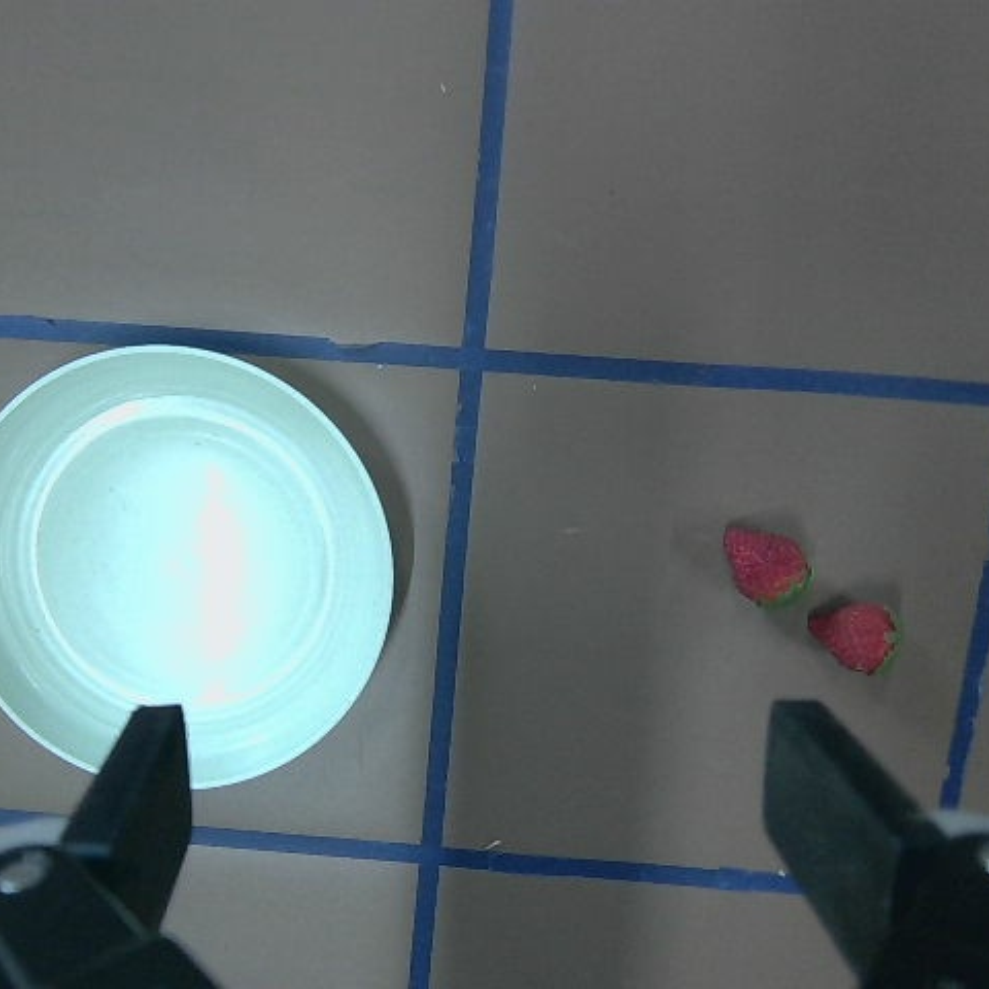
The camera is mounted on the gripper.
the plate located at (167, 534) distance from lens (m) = 0.434
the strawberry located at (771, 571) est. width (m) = 0.031
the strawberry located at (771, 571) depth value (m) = 0.404
